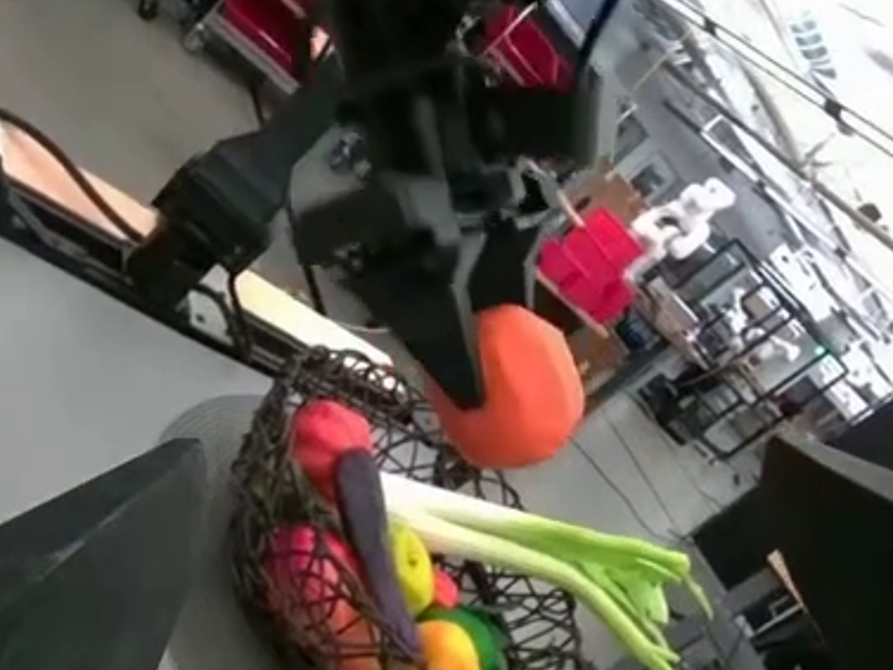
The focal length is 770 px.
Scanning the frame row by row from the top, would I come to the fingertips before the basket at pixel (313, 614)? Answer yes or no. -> Yes.
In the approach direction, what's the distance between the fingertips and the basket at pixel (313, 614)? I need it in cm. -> 25.1 centimeters.
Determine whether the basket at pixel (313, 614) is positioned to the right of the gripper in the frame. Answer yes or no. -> No.
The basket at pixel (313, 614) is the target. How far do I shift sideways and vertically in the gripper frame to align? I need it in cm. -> 6.4 centimeters left, then 24.3 centimeters down.
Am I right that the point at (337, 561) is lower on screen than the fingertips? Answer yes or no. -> Yes.
